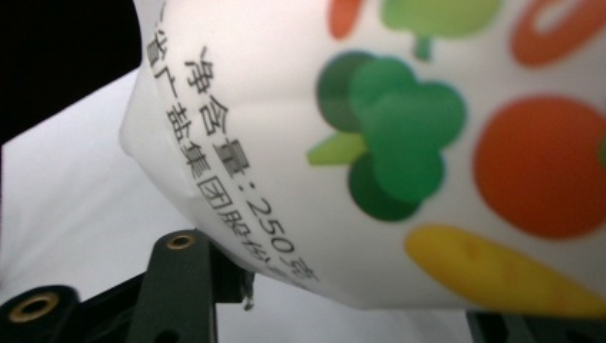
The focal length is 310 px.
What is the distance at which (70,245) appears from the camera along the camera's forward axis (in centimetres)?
19.1

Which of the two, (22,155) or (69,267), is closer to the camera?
(69,267)

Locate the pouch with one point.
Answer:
[300, 177]

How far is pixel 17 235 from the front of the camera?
0.21 metres

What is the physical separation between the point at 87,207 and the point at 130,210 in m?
0.04

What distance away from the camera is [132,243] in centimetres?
17.8

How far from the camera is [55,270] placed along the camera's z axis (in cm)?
18.0

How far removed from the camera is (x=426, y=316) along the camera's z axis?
11.6 cm

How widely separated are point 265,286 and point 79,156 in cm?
21.4

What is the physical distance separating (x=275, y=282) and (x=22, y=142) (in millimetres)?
317

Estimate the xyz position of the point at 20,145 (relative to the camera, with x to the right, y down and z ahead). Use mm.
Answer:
(-274, -25, 299)

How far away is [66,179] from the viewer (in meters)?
0.24

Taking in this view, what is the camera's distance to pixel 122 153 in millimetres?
243

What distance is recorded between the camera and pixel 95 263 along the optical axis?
0.578ft

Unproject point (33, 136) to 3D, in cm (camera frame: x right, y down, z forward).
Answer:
(-26.5, -3.4, 30.4)

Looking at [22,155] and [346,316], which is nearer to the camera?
[346,316]

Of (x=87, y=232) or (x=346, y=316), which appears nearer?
(x=346, y=316)

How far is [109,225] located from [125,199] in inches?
0.76
